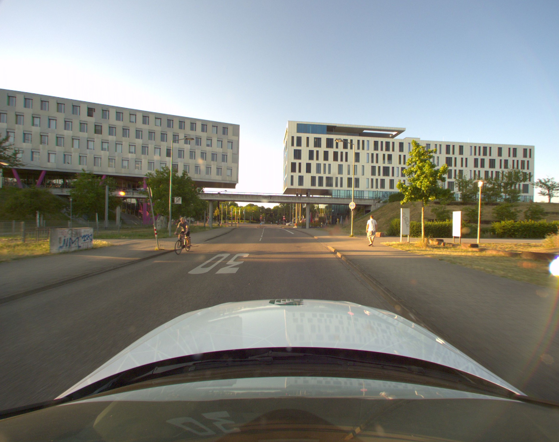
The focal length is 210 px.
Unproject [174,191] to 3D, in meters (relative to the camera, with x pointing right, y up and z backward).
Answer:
(-12.06, 3.09, -23.12)

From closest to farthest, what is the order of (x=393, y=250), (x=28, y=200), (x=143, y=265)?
1. (x=143, y=265)
2. (x=393, y=250)
3. (x=28, y=200)

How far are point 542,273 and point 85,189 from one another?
149 ft

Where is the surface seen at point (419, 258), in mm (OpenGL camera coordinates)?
(5069, -1406, -7802)

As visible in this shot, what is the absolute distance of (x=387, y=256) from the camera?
8171mm

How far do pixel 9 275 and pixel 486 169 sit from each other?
286 ft

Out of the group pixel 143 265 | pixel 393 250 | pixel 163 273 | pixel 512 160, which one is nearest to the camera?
pixel 163 273

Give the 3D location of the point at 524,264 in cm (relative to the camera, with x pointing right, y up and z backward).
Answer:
(770, -140, -667)

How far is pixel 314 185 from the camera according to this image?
184 feet

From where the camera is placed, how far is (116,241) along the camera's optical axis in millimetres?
13943

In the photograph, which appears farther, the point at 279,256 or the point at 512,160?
the point at 512,160

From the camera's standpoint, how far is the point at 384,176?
57.8 metres

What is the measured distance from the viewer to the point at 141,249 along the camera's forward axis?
10921 mm

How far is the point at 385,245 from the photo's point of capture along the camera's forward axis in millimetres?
12006

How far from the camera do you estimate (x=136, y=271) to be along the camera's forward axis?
21.4 feet

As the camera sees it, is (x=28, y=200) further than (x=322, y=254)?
Yes

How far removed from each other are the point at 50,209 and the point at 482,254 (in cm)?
4023

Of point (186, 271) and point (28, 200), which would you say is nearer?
point (186, 271)

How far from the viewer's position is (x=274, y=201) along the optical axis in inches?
1715

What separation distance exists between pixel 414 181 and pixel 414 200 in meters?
1.01

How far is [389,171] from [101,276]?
2521 inches

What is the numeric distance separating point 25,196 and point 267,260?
3225cm

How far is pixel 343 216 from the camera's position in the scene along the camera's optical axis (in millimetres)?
56733
